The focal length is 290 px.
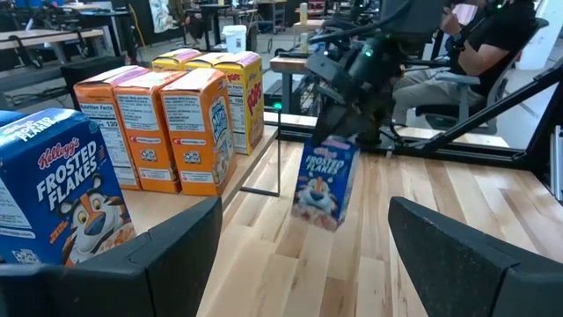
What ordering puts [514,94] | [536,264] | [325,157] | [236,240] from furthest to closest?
[514,94] → [236,240] → [325,157] → [536,264]

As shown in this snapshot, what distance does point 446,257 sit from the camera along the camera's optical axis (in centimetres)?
7.6

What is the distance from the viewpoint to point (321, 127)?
0.386 meters

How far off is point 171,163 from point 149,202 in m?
0.051

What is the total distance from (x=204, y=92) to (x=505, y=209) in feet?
1.902

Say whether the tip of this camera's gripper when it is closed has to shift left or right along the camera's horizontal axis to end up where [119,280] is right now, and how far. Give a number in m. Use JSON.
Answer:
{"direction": "left", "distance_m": 0.039}

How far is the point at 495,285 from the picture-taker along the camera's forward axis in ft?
0.198

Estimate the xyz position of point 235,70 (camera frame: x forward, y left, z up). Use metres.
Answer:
(0.341, 0.058, 0.109)

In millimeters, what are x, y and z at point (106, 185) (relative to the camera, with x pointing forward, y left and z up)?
(221, 138, -19)

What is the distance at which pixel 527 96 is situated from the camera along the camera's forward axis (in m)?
0.569

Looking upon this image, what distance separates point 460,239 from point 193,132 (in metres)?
0.249

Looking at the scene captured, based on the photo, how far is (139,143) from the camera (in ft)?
0.951

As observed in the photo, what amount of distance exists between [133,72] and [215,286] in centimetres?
28.7

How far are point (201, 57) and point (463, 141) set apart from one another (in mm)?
703

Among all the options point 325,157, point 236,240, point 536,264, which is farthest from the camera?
point 236,240

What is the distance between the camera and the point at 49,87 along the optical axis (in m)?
3.151

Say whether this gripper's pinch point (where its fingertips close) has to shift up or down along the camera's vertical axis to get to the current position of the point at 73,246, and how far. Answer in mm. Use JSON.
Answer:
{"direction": "down", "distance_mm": 40}

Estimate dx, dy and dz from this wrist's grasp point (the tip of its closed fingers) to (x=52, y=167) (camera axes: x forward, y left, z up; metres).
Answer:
(0.066, 0.154, 0.015)

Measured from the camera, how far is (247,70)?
0.354 m

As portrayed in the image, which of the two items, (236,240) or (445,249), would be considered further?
(236,240)

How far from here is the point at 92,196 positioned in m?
0.208

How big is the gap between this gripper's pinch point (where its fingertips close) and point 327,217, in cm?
29.8

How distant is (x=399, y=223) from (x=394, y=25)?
0.265 meters

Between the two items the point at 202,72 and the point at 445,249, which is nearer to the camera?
the point at 445,249

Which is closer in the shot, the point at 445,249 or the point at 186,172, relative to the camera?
the point at 445,249

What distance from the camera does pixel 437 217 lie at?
0.281 ft

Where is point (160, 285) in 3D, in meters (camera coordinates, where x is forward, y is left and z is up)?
(0.064, 0.028, -0.028)
